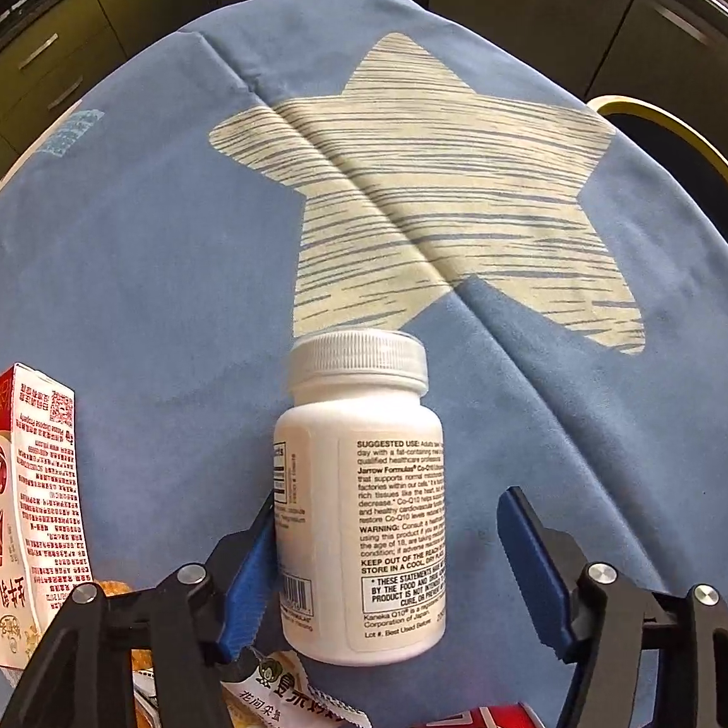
Suppose the image is a map with north at the bottom. Is the crumpled snack wrapper north of the white supplement bottle at (363,516)?

Yes.

After a quarter turn to the left, which edge would the blue cloth at (155,250) be closer to, the bottom or top?

Bottom.

Going by the picture, should the blue cloth at (155,250) be shifted right or left to make it less off-centre?

Right.

